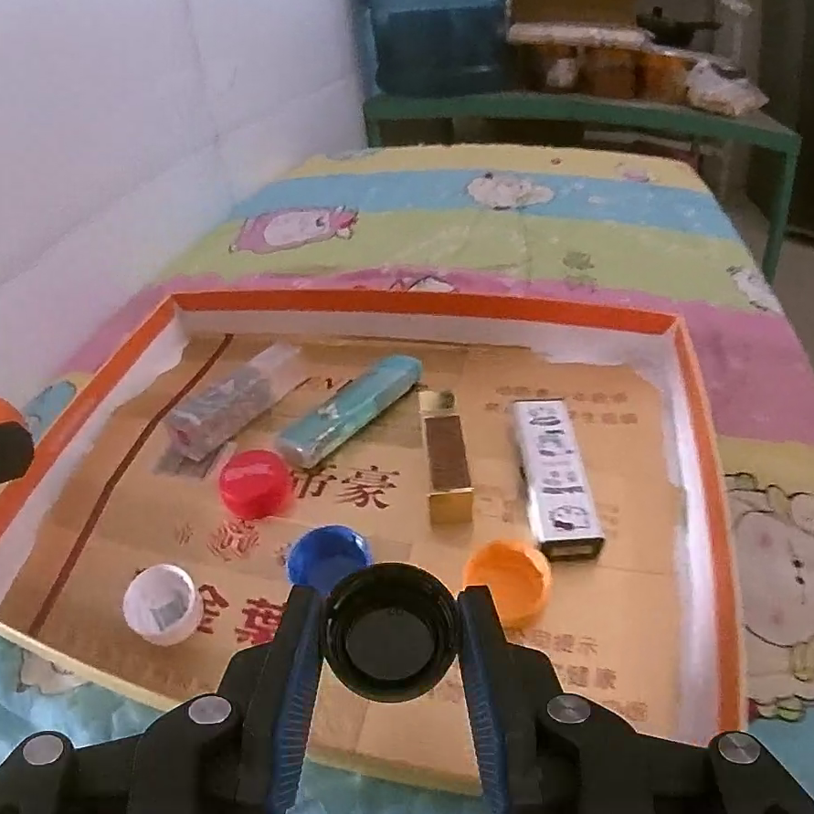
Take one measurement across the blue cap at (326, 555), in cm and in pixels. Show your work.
Physical size: about 3.0 cm
Edges: (291, 581), (358, 534)
Size in pixels = sqrt((358 - 291)^2 + (581 - 534)^2) = 82 px
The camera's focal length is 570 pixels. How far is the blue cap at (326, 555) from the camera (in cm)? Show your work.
Distance from the camera = focal length * physical size / size in pixels = 570 * 3.0 / 82 = 20.9 cm
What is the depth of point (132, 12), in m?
0.336
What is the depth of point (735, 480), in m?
0.219
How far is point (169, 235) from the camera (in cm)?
46.6
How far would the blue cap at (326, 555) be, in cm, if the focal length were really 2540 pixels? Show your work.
Distance from the camera = focal length * physical size / size in pixels = 2540 * 3.0 / 82 = 92.9 cm
